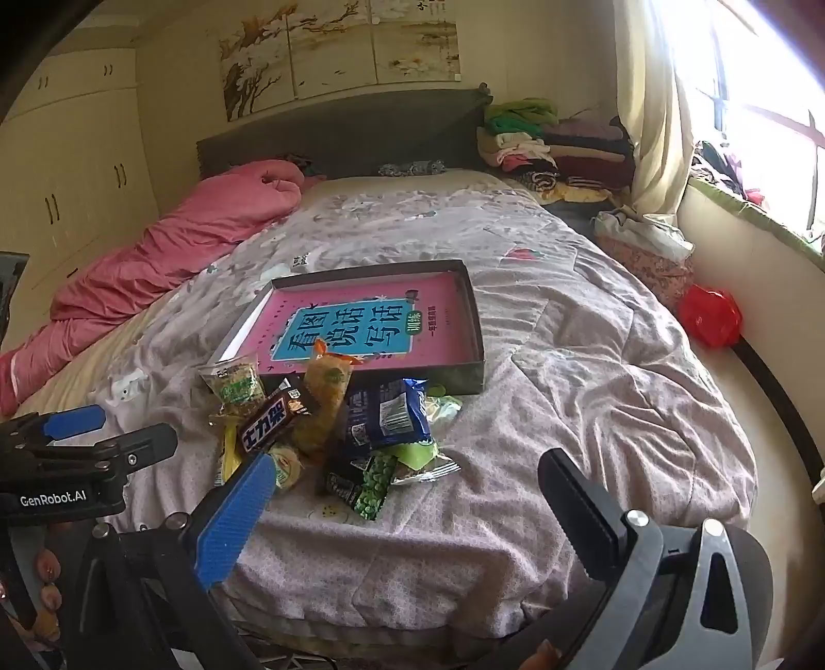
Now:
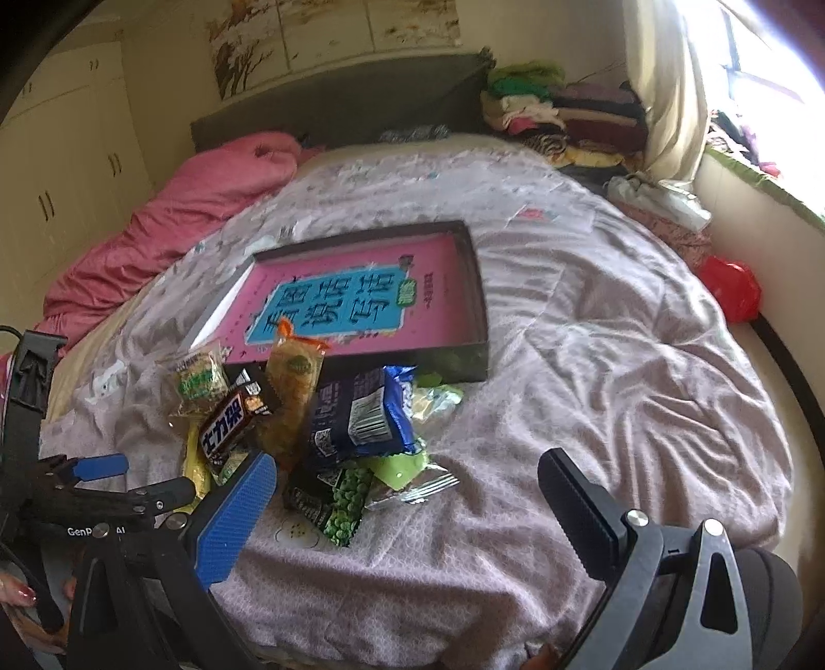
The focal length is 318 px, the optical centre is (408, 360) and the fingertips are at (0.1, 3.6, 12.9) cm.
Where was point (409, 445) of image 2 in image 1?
[427, 434]
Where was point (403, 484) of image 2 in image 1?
[420, 467]
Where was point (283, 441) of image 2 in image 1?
[316, 439]
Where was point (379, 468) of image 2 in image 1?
[402, 455]
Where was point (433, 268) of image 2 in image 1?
[435, 302]
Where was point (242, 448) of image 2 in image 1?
[280, 444]
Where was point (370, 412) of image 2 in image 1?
[397, 410]
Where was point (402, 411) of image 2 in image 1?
[420, 410]
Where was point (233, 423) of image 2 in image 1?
[276, 422]
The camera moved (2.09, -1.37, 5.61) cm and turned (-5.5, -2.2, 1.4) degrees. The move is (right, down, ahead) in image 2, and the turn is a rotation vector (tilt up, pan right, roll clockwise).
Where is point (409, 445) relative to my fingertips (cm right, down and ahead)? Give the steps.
Match in image 1: (427, 434)
Lens distortion: small
With the camera's turn undone = (427, 434) rotated by (5.5, 2.2, -1.4) degrees = (440, 402)
Shift in y = 402 − 445 = -43 px
Pixels from centre = 402 − 360 = 42 px
Depth = (focal length × move down − pixels from centre × move ahead) / shift = (318 × (-1.37) − 42 × 5.61) / (-43) = (-435.66 − 235.62) / (-43) = -671.28 / (-43) = 15.6 cm
Right of the camera = (x − centre x) × depth / focal length = (409 − 408) × 15.6 / 318 = 0.0 cm
Down from the camera = (y − centre y) × depth / focal length = (445 − 360) × 15.6 / 318 = 4.2 cm
Offset = (right, down, depth) − fingertips = (0.0, 4.2, 15.6) − (0.1, 3.6, 12.9) = (-0.1, 0.6, 2.7) cm
If I closed now, would that point be between the fingertips? no
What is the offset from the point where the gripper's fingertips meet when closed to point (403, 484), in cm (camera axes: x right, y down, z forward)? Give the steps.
Match in image 1: (420, 467)
Lens distortion: small
With the camera's turn undone = (420, 467) rotated by (5.5, 2.2, -1.4) degrees = (434, 434)
Shift in y = 434 − 484 = -50 px
Pixels from centre = 434 − 360 = 74 px
Depth = (focal length × move down − pixels from centre × move ahead) / shift = (318 × (-1.37) − 74 × 5.61) / (-50) = (-435.66 − 415.14) / (-50) = -850.8 / (-50) = 17.0 cm
Right of the camera ≈ -0.3 cm
Down from the camera ≈ 7.0 cm
Offset = (right, down, depth) − fingertips = (-0.3, 7.0, 17.0) − (0.1, 3.6, 12.9) = (-0.4, 3.4, 4.1) cm
If I closed now, would that point be between the fingertips? no
